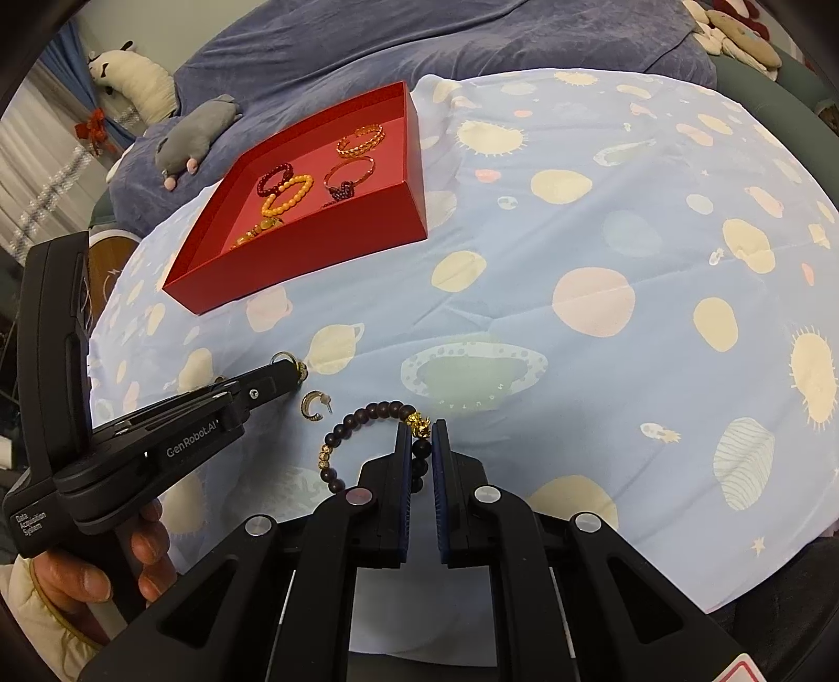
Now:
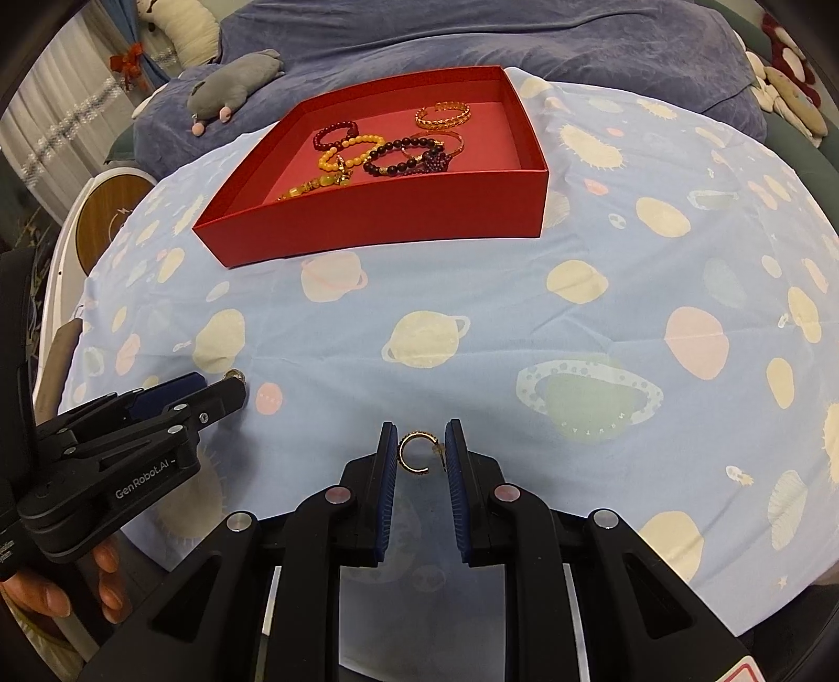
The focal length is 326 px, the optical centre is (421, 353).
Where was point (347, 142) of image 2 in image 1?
[283, 186]
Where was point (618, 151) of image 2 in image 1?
[520, 132]
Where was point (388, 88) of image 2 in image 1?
[312, 126]
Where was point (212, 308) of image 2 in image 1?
[188, 350]
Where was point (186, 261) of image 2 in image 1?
[167, 314]
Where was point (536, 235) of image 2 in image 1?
[424, 237]
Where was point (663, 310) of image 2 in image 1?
[550, 277]
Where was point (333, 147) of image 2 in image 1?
[272, 193]
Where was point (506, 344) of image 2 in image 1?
[392, 340]
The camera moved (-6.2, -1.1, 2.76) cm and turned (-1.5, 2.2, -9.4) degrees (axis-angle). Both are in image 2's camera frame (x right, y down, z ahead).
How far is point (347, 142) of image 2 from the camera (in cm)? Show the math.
In image 1: (283, 186)
Lens distortion: too large to triangulate
Depth ≈ 27.8 cm
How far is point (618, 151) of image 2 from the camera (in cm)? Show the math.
In image 1: (520, 132)
Lens distortion: too large to triangulate
Depth ≈ 21.1 cm
